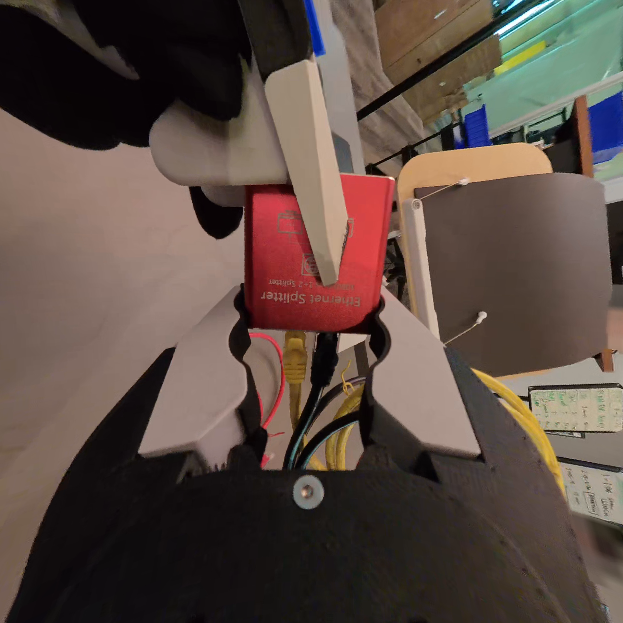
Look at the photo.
Query: How far is the surface at column 346, row 264 from me, looking through this camera?
Result: 104 millimetres
Query: Which is farther from the spot the photo was taken from, the surface at column 362, row 360 or the surface at column 207, row 160?
Result: the surface at column 362, row 360
Query: i need the depth for the surface at column 11, row 134
Result: 196 millimetres
Query: Which is closer: the surface at column 458, row 426, the surface at column 384, row 186?
Result: the surface at column 458, row 426
Query: Along the viewing direction, how far away is the surface at column 525, row 279?
Result: 387 millimetres
